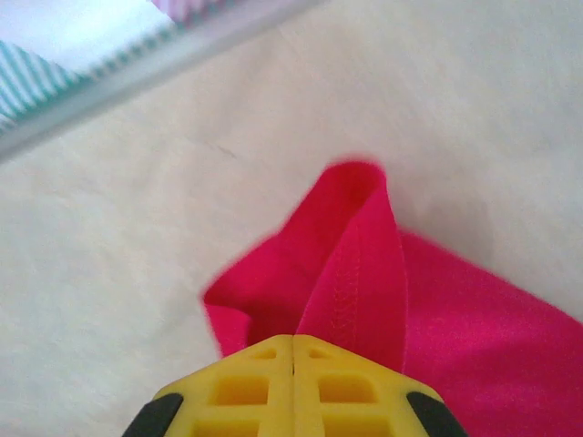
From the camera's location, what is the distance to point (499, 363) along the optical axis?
13.8 centimetres

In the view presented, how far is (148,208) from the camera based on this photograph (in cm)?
21.3

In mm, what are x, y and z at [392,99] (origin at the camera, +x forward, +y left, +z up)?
(159, -47, 54)

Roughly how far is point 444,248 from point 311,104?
3.59 inches

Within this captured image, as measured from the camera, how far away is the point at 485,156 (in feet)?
0.473

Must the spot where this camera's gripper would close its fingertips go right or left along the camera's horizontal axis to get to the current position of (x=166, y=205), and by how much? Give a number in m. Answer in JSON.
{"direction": "left", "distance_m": 0.072}

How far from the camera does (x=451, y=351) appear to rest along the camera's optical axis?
14.3 cm

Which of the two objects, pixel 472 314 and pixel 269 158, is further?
pixel 269 158

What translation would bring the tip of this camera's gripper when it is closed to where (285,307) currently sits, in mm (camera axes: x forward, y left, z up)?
(79, 2, -7)

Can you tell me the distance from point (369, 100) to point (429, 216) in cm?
5.9

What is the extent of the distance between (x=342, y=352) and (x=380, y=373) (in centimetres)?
1.1

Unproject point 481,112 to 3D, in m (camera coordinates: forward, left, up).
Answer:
(0.145, -0.079, 0.044)

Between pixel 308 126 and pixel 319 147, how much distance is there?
12 mm

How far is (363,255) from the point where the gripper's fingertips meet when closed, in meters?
0.051

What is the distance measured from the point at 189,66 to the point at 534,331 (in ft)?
0.696

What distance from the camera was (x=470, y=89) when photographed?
14.7 centimetres

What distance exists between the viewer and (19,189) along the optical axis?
26.3 centimetres

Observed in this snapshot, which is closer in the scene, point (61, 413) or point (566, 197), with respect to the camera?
point (566, 197)

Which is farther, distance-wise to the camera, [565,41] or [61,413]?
[61,413]

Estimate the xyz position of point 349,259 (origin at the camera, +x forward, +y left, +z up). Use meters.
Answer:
(0.129, -0.022, -0.014)

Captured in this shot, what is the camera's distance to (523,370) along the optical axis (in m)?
0.135

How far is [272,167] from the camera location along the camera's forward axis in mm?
181

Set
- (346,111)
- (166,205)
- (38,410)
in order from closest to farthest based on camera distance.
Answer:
(346,111) < (166,205) < (38,410)

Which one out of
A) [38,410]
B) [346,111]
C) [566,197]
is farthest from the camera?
[38,410]

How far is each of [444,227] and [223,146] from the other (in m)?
0.118

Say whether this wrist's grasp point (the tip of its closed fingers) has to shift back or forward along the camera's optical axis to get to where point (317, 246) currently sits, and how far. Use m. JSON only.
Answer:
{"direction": "forward", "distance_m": 0.075}

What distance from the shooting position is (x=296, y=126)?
17.7 cm
